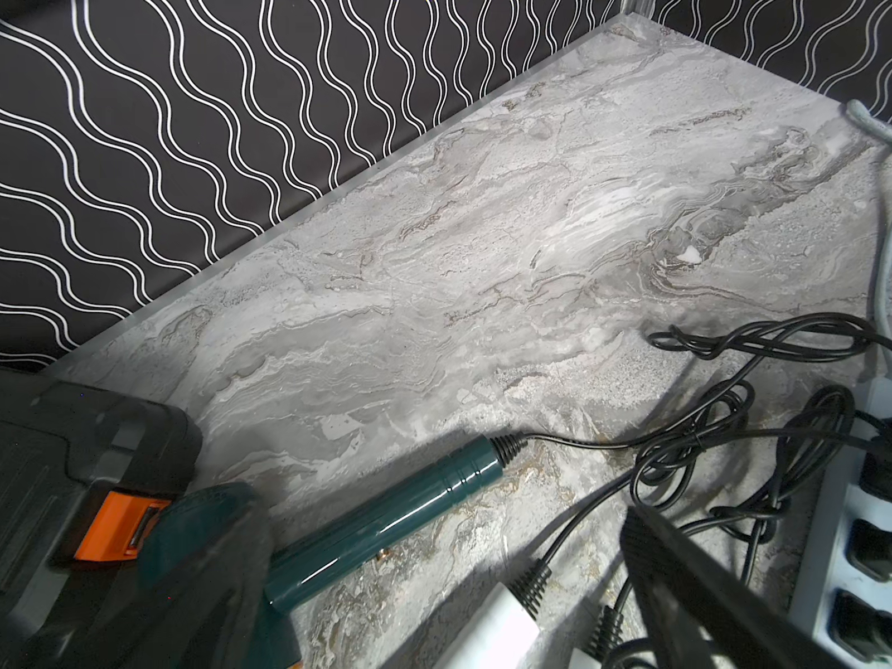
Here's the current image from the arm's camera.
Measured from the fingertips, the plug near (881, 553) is 11.1 in away.
